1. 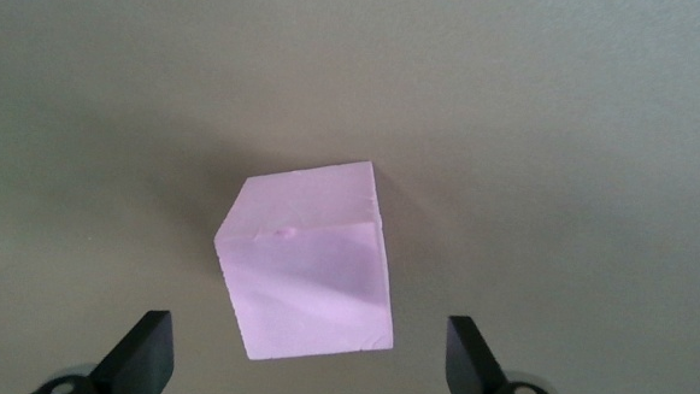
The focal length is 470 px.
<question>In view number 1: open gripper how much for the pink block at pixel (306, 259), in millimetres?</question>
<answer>Around 61 mm.</answer>
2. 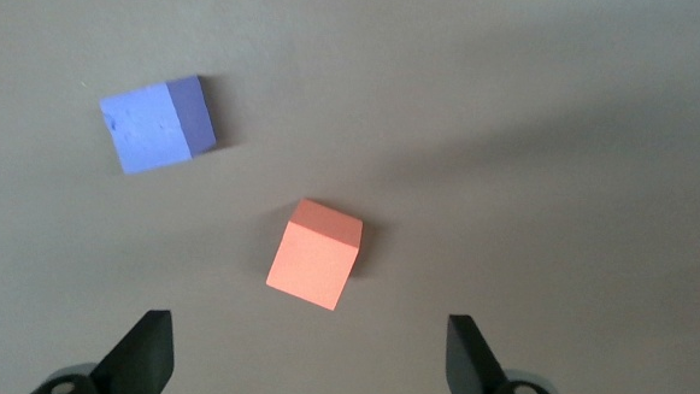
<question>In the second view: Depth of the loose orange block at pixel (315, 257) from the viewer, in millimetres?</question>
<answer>Around 368 mm.</answer>
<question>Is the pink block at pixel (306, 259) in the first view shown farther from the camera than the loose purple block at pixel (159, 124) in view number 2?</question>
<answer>No.</answer>
